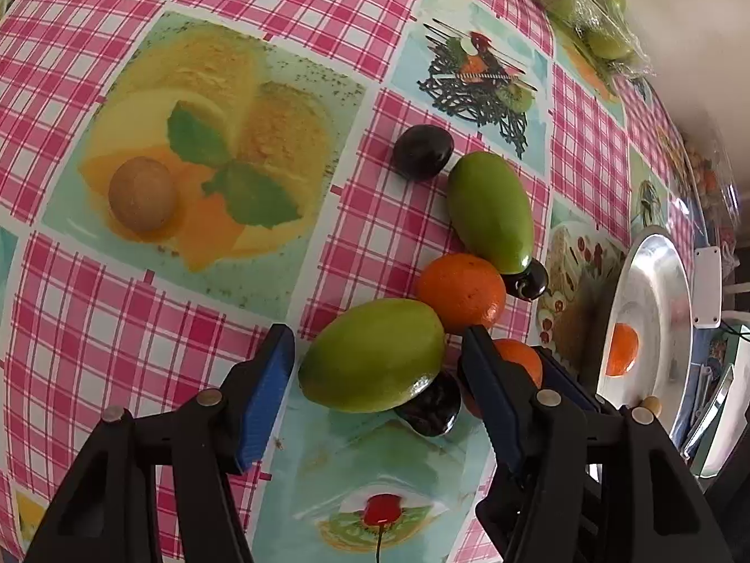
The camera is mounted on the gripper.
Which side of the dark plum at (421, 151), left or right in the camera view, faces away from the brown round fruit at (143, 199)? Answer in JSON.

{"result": "right"}

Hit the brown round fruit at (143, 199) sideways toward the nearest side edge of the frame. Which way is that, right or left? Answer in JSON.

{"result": "left"}

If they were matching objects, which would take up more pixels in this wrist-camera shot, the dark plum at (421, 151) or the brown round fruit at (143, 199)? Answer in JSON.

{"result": "the brown round fruit"}

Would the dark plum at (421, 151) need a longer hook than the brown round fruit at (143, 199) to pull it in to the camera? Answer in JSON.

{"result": "yes"}

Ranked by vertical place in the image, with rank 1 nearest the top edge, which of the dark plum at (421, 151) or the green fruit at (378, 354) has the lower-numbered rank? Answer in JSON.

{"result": "the dark plum"}

